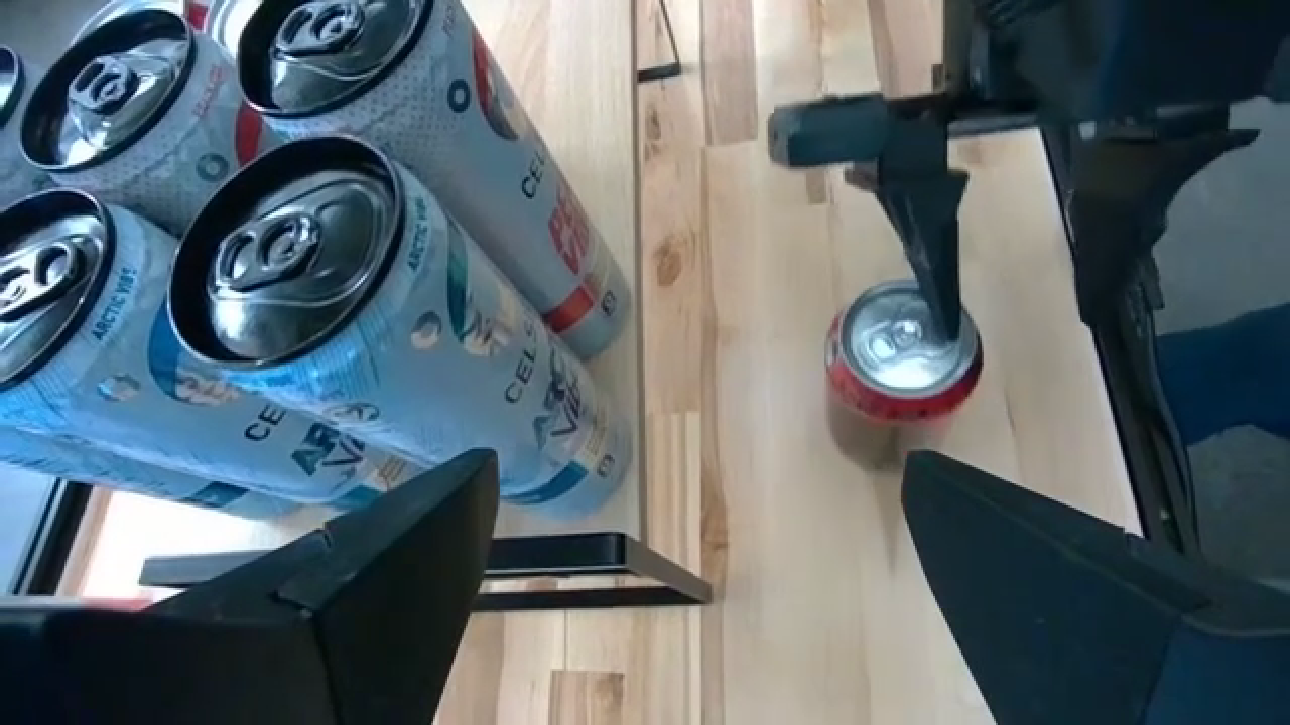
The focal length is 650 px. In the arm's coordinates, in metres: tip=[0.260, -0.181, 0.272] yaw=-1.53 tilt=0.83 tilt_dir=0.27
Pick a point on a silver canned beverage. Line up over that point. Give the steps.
Silver canned beverage: pixel (351, 311)
Spot straight below the gripper: (795, 620)
Offset right in the image ≈ -0.062 m
Offset up in the image ≈ 0.031 m
Image right, in the arm's axes = (cos(yaw), sin(yaw)) = (cos(-1.53), sin(-1.53)) = (0.041, -0.999)
Image up, in the arm's axes = (-sin(yaw), cos(yaw)) = (0.999, 0.041)
Move = offset right × image right + offset up × image up = -0.062 × (0.041, -0.999) + 0.031 × (0.999, 0.041) = (0.028, 0.063) m
Goal = tip + move = (0.260, -0.181) + (0.028, 0.063) = (0.288, -0.118) m
Distance to move = √(0.028² + 0.063²) = 0.069 m
Already lined up (within 0.02 m)? 0.069 ≥ 0.02, so no
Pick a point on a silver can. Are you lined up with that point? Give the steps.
Silver can: pixel (154, 484)
Spot straight below the gripper: (795, 620)
Offset right in the image ≈ -0.210 m
Offset up in the image ≈ 0.033 m
Image right, in the arm's axes = (cos(yaw), sin(yaw)) = (cos(-1.53), sin(-1.53)) = (0.041, -0.999)
Image up, in the arm's axes = (-sin(yaw), cos(yaw)) = (0.999, 0.041)
Move = offset right × image right + offset up × image up = -0.210 × (0.041, -0.999) + 0.033 × (0.999, 0.041) = (0.024, 0.211) m
Goal = tip + move = (0.260, -0.181) + (0.024, 0.211) = (0.284, 0.030) m
Distance to move = √(0.024² + 0.211²) = 0.212 m
Lined up (within 0.02 m)? 0.212 ≥ 0.02, so no
